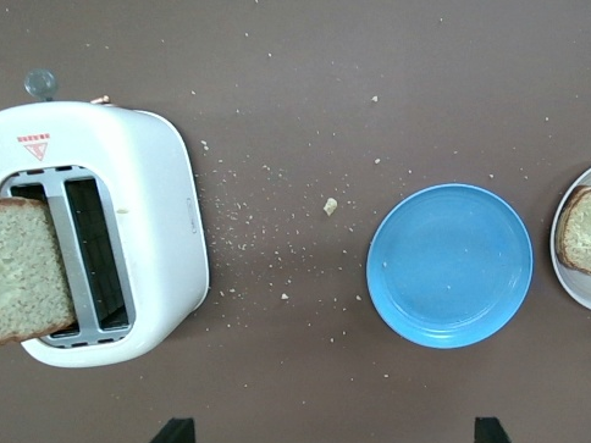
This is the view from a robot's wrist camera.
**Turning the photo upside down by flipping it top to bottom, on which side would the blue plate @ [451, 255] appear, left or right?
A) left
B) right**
B

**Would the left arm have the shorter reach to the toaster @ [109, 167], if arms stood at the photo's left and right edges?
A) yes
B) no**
A

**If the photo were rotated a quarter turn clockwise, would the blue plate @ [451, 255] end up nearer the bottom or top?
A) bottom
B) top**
A

